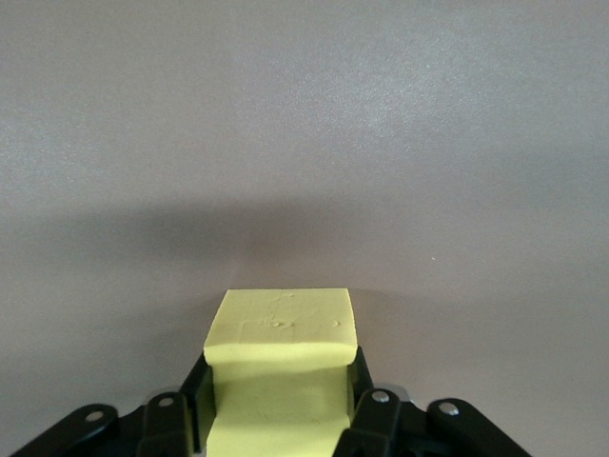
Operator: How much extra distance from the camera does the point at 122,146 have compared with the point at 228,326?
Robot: Depth difference is 2.4 centimetres.
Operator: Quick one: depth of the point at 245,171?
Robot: Its depth is about 17.8 centimetres.
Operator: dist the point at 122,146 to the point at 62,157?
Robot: Around 3.0 centimetres, point to point.
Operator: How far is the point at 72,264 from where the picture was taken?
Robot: Its depth is about 18.6 centimetres.
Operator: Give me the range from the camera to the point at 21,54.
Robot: Its depth is about 16.8 centimetres.
